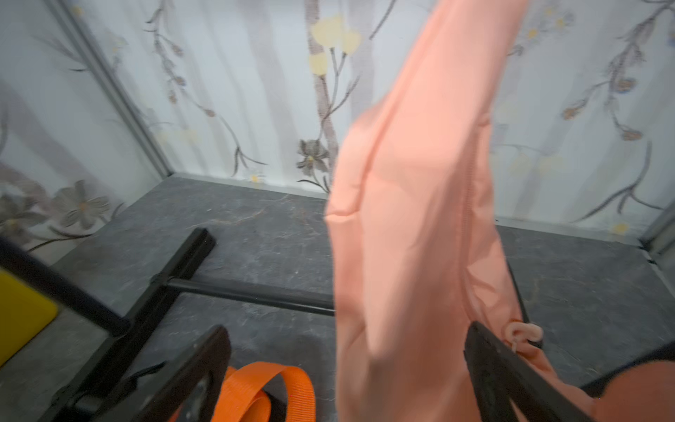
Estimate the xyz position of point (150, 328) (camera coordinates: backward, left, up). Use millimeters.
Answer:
(-378, 307, -185)

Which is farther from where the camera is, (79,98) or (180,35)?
(79,98)

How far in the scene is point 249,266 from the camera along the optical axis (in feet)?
1.543

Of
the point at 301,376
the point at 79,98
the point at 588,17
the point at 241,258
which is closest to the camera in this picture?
the point at 301,376

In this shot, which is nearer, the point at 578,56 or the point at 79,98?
the point at 578,56

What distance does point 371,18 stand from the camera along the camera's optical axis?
382 millimetres

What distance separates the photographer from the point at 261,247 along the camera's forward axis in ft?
1.646

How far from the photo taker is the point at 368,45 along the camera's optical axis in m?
0.404

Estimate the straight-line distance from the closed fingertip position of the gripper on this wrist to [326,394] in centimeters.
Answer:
28.2

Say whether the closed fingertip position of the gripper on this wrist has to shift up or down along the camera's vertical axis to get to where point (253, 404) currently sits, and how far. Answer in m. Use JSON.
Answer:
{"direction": "down", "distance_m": 0.137}

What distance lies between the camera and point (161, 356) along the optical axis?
361 millimetres

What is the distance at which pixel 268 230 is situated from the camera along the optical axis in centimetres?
53.5

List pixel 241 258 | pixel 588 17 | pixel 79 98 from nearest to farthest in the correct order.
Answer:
pixel 588 17 < pixel 241 258 < pixel 79 98

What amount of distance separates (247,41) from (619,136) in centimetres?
66.3

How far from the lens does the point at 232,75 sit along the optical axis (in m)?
0.510

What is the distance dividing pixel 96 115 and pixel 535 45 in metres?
0.930

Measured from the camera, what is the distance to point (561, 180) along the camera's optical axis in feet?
1.456

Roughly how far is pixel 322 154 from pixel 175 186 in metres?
0.472

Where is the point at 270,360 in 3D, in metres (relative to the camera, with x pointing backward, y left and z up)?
(-0.344, 0.104, -0.211)

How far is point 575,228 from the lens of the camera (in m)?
0.459

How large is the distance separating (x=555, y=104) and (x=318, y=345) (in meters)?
0.516

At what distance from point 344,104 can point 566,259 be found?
1.582ft

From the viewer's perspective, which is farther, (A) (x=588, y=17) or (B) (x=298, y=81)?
(B) (x=298, y=81)

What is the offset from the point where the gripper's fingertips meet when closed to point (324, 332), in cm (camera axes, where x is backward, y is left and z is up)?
(-27.2, 2.8, -13.3)

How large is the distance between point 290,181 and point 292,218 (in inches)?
4.92

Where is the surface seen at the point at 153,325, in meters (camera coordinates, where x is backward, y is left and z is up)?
(-0.384, 0.306, -0.182)

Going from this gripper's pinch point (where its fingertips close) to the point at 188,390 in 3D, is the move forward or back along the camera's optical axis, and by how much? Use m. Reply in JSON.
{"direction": "back", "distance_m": 0.021}
